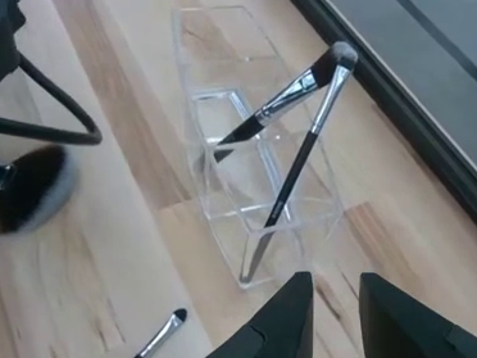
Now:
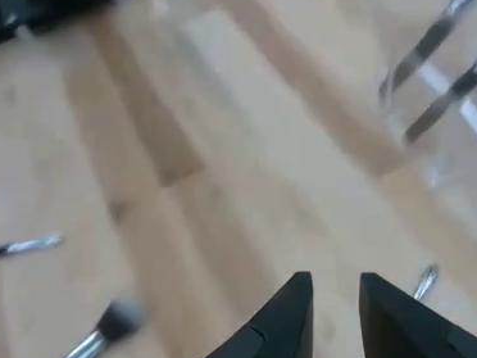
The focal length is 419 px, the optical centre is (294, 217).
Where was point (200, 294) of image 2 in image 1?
out of view
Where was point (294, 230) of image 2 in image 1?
[50, 252]
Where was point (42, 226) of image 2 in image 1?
out of view
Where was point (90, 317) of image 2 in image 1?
out of view
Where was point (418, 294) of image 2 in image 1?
[161, 334]
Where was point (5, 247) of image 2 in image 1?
out of view
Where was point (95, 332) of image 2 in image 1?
out of view
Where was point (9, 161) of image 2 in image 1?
out of view
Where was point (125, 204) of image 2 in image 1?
out of view
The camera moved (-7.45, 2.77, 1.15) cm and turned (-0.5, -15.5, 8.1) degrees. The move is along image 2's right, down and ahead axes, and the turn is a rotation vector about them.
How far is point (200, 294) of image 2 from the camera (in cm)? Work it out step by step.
In image 1: out of view, so can't triangulate
Depth ≈ 26.8 cm
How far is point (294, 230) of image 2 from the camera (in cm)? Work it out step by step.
In image 1: (50, 252)
Lens distortion: small
Without the rotation = (50, 252) rotated by (0.5, 15.5, -8.1) degrees = (190, 268)
Shift in x = 190 - 294 = -104 px
Pixels from centre = 190 - 294 = -104 px
Depth = (focal length · move right - pixels from centre · move ahead) / shift = (419 · (-7.45) - (-104) · 1.15) / (-104) = (-3121.55 - (-119.6)) / (-104) = -3001.95 / (-104) = 28.9 cm
